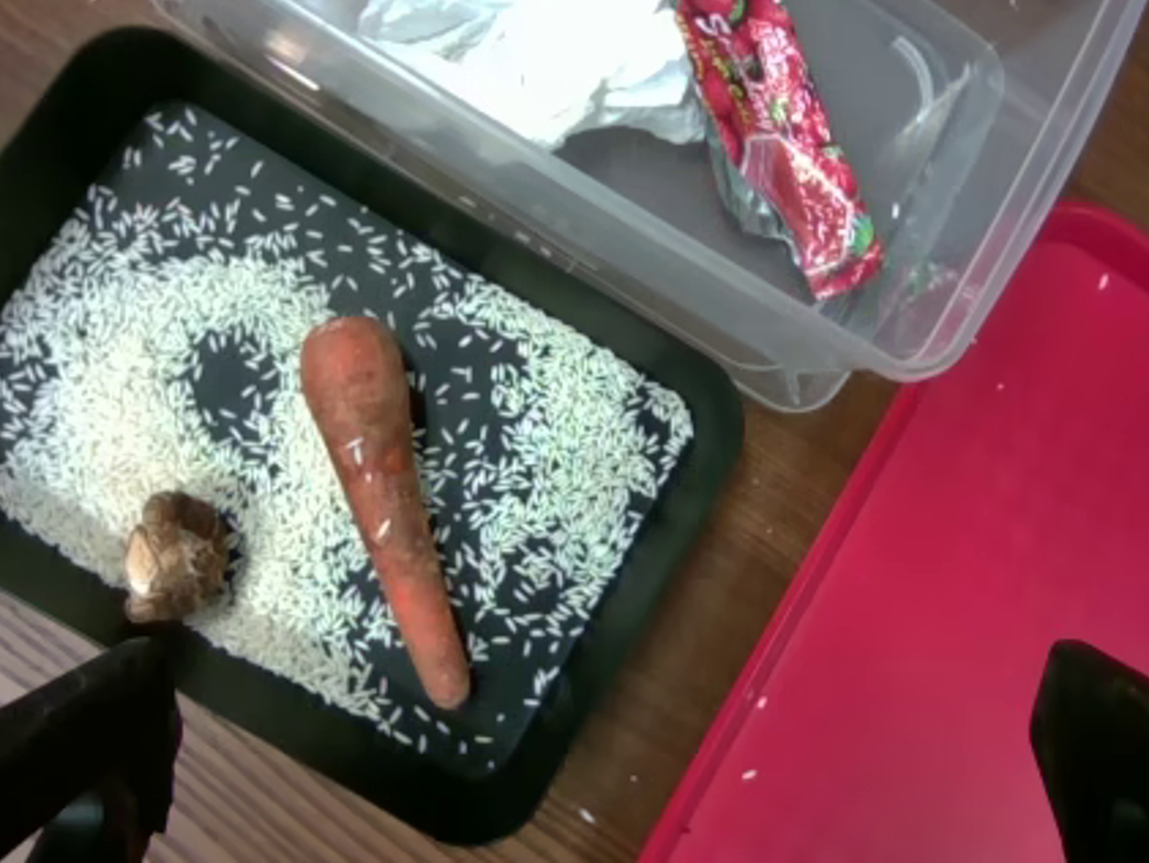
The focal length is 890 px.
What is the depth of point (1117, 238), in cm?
37.3
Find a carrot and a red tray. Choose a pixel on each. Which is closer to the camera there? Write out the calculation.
Carrot: pixel (353, 372), depth ~ 30.5 cm
Red tray: pixel (1147, 490), depth ~ 37.4 cm
Depths: 30.5 < 37.4
Closer to the camera: carrot
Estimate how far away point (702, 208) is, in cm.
36.1
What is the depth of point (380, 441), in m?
0.309
